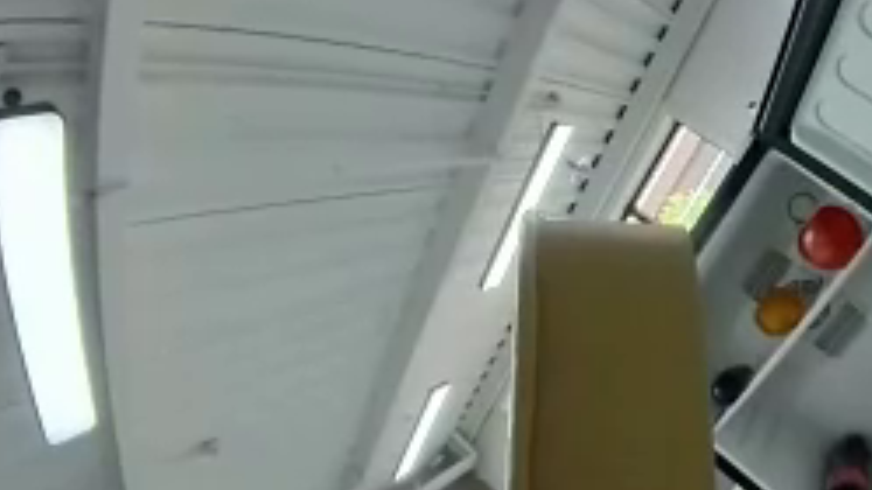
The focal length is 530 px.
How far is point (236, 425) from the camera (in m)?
2.758
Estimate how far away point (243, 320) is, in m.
2.364
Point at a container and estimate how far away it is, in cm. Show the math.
Position in the image: (607, 400)
Edge pixels: (516, 411), (705, 411)
Apparent span = 705 - 516 = 189 px
True span ~ 4.5 cm
Depth = focal length * true span / apparent span = 530 * 4.5 / 189 = 12.6 cm
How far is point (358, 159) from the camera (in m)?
2.350
